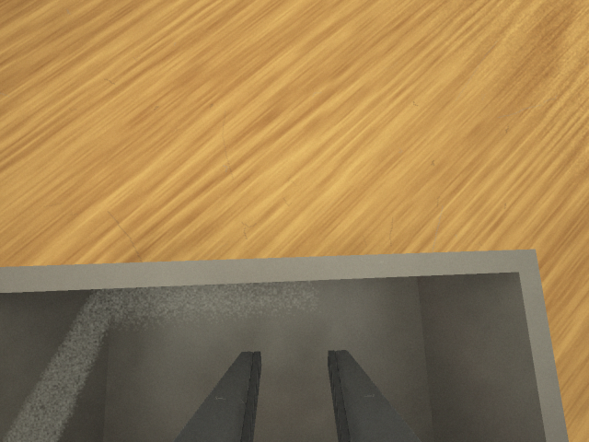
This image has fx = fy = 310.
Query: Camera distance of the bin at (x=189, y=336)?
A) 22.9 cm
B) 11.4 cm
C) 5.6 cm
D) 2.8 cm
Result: B
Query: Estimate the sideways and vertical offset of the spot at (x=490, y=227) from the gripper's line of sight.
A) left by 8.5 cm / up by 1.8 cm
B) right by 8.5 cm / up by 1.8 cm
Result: B
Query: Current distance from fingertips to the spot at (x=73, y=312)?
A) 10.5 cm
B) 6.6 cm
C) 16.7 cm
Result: B
